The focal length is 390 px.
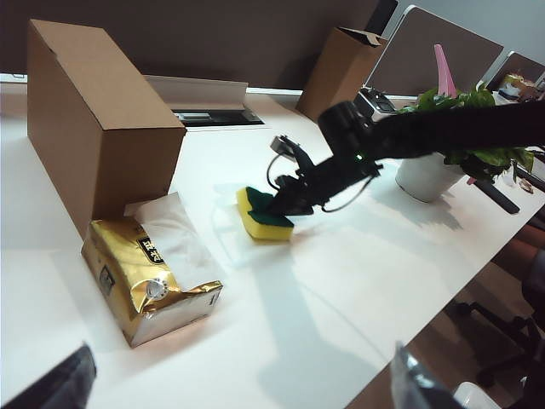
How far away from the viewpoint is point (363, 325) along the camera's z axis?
563mm

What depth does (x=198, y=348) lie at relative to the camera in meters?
0.43

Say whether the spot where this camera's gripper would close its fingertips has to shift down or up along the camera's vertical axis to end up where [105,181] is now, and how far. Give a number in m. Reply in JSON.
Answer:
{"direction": "up", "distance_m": 0.064}

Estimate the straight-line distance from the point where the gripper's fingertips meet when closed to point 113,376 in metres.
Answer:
0.34

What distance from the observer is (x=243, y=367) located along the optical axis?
0.44 m

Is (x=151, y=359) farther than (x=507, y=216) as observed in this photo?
No

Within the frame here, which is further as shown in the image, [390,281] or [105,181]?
[390,281]

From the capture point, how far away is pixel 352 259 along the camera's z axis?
67.6 centimetres

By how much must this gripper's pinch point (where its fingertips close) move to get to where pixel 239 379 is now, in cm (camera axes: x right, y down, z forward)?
(-3.4, 15.2, 32.8)

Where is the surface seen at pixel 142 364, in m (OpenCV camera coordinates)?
(-0.139, 0.161, 0.394)

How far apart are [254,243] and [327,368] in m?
0.21

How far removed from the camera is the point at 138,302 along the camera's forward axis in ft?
1.26

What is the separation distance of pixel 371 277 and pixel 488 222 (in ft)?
1.92

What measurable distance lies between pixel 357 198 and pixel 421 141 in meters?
0.36

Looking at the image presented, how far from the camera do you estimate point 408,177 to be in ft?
3.19

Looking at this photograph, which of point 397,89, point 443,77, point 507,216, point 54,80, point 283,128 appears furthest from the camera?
point 397,89

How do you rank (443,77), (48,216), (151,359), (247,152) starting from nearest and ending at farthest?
(151,359)
(48,216)
(247,152)
(443,77)

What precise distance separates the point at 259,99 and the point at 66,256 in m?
0.73

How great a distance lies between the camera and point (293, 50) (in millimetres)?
1028

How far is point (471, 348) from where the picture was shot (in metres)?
1.92

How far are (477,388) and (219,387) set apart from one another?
398 millimetres

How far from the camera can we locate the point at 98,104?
0.40 m

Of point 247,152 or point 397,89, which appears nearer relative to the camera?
point 247,152

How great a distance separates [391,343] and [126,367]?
36.0 centimetres

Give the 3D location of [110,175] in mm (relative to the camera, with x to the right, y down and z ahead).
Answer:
(-180, -32, 411)

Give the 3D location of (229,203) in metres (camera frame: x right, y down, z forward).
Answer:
(-0.085, -0.004, 0.653)

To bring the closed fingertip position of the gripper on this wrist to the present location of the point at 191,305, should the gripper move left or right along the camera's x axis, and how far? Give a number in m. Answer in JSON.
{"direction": "left", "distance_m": 0.087}
